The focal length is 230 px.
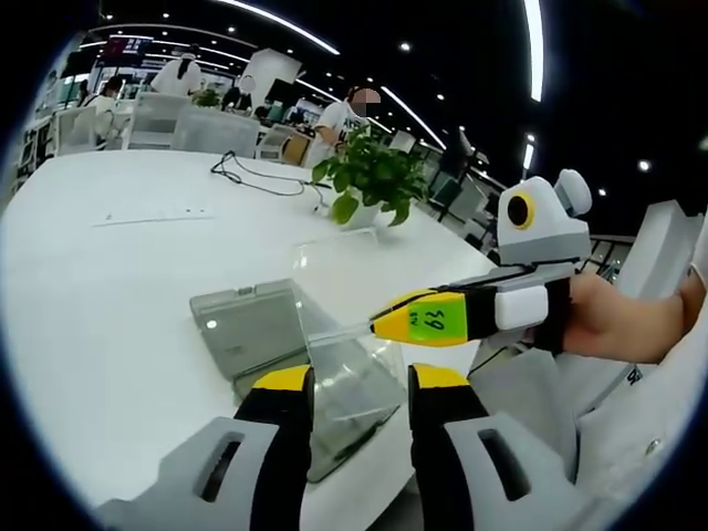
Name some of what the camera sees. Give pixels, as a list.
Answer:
- thin clear divider (332, 300)

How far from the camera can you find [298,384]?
86 mm

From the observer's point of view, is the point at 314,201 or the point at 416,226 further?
the point at 416,226

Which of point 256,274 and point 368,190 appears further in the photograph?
point 368,190

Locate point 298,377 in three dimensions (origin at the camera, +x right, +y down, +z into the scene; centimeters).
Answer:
(-2.7, 5.0, 9.2)

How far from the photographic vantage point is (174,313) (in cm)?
22.0

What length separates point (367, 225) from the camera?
29.55 inches

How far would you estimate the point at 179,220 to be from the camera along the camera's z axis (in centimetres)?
36.3

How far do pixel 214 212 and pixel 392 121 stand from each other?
5538 mm

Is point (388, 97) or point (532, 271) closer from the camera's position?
point (532, 271)

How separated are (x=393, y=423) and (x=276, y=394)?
233mm

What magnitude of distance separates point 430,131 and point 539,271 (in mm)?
5740

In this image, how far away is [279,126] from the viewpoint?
229.0 centimetres

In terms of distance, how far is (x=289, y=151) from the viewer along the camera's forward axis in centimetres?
401.0

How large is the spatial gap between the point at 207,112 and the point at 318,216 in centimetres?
81.5

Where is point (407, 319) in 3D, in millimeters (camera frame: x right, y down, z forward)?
(24, 27, 112)

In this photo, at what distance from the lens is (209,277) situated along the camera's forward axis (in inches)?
11.88

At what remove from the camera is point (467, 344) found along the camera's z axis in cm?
46.7
